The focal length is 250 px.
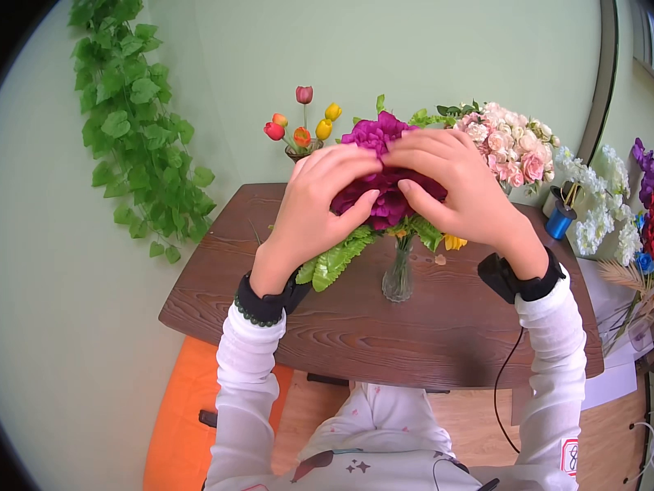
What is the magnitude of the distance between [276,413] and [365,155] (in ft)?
3.878

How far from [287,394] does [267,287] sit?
103.8 cm

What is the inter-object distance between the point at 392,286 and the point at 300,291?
0.795 ft

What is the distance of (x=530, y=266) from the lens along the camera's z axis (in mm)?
174

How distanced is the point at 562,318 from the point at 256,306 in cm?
33.6

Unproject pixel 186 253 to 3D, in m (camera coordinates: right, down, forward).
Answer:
(-0.517, 0.024, 0.818)

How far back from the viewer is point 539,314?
0.184 meters

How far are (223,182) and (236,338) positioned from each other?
79.5cm

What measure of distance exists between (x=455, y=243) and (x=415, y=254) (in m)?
0.309

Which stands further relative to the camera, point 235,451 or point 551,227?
point 551,227

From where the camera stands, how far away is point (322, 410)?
101.8cm

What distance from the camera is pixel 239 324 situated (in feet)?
0.873

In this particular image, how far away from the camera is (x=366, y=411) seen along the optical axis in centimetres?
53.0

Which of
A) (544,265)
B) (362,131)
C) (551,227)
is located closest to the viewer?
(544,265)

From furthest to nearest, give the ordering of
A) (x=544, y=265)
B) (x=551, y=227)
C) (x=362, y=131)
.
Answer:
(x=551, y=227) → (x=362, y=131) → (x=544, y=265)

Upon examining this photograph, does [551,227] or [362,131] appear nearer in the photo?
[362,131]

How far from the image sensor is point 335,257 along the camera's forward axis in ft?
0.875

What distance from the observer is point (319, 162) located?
22.6cm

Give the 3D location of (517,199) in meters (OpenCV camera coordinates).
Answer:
(0.638, -0.167, 0.657)

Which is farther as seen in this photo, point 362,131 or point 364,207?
point 362,131

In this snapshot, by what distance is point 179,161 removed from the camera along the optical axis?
0.648 meters

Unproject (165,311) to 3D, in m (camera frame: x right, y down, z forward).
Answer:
(-0.453, 0.174, 0.573)

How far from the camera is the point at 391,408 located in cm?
49.2
